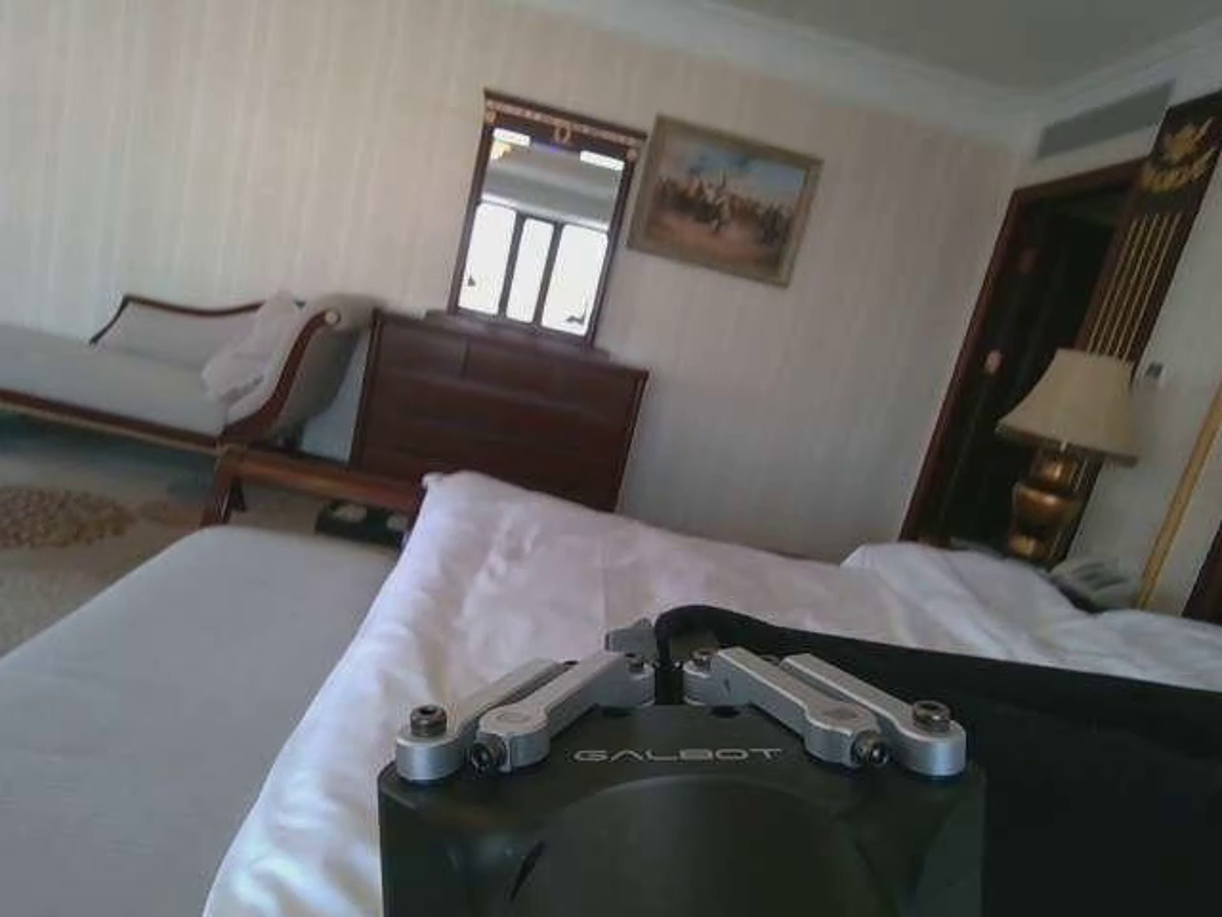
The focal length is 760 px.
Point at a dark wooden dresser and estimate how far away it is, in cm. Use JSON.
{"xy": [510, 405], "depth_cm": 319.3}
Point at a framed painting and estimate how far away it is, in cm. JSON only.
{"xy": [722, 199], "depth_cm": 352.2}
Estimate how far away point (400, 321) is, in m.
3.080
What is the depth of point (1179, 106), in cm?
263.3
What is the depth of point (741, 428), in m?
3.775
